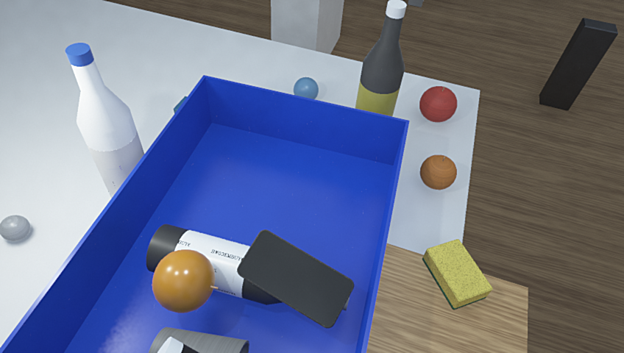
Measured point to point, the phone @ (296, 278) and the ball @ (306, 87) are 476 millimeters apart.
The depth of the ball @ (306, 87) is 950 millimeters.
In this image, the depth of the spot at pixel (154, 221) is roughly 755 millimeters.
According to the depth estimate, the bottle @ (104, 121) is 626 millimeters from the camera.
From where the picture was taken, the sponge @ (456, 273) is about 688 millimeters away.
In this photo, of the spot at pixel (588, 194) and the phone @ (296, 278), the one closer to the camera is the phone @ (296, 278).
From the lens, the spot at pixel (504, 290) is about 712 millimeters away.
